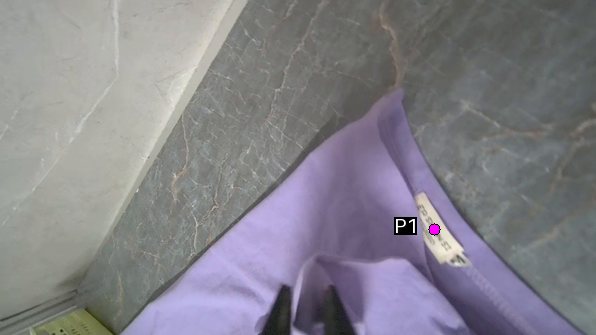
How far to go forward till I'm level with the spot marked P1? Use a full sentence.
The forward distance from the fingertips along the gripper's pointing direction to the spot marked P1 is 5.2 cm.
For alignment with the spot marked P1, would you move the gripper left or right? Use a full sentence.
Horizontally, the spot marked P1 is offset from the gripper to the right.
